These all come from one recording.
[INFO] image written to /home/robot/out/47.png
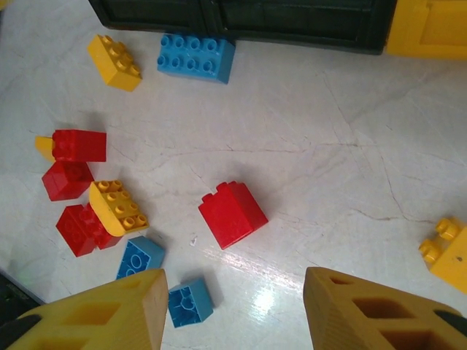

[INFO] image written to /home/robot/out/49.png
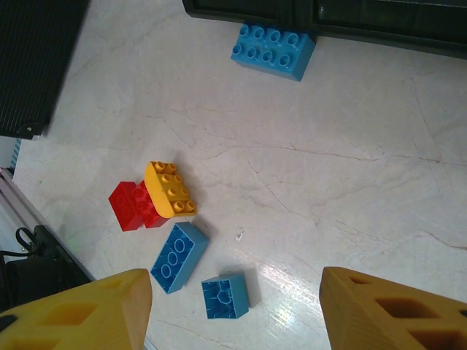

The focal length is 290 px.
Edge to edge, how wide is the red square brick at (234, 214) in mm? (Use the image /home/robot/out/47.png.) Approx. 42 mm
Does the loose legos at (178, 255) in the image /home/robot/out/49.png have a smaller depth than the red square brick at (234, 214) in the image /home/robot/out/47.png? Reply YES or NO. NO
